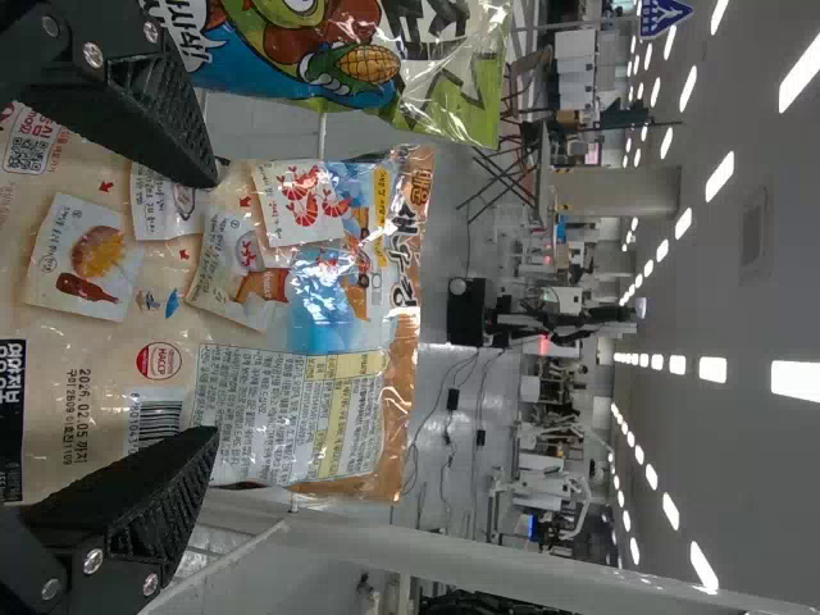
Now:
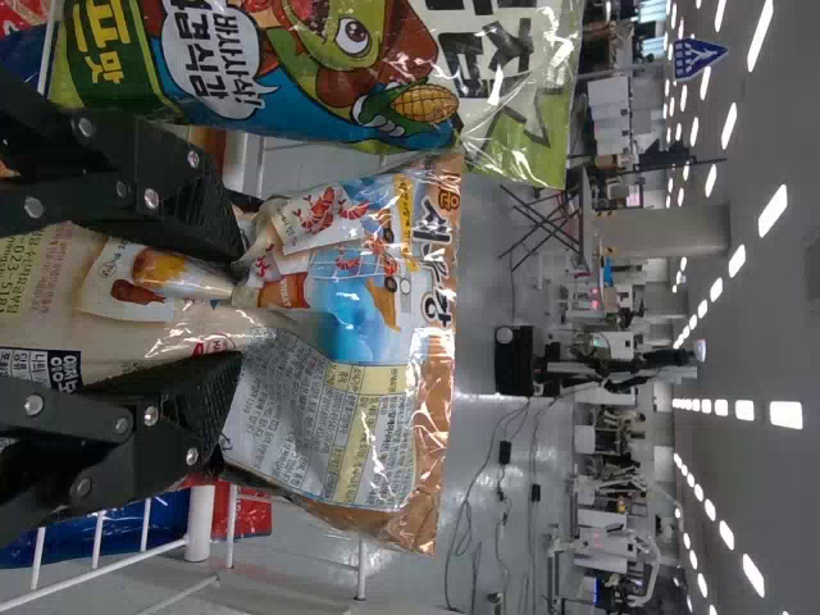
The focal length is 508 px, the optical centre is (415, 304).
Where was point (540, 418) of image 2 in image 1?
[488, 367]
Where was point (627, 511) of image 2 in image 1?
[564, 456]
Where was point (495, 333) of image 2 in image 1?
[448, 284]
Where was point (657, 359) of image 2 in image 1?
[601, 314]
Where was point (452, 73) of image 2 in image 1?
[395, 35]
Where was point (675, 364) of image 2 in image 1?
[617, 320]
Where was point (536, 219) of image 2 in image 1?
[494, 172]
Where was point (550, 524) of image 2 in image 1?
[492, 467]
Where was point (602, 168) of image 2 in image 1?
[564, 124]
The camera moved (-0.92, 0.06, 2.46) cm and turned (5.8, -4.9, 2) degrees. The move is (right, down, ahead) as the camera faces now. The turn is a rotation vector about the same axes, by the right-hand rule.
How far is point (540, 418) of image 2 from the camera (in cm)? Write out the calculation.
Match in image 1: (488, 367)
Lens distortion: small
Without the rotation = (488, 367) rotated by (-5.8, 4.9, -2) degrees = (538, 418)
Parallax in x = 538 − 540 = -2 px, too small to triangulate
Depth by eye ≈ 469.2 cm
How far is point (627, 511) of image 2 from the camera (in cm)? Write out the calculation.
Match in image 1: (564, 456)
Lens distortion: small
Without the rotation = (564, 456) rotated by (-5.8, 4.9, -2) degrees = (626, 513)
Parallax in y = 513 − 511 = 2 px, too small to triangulate
Depth by eye ≈ 533.7 cm
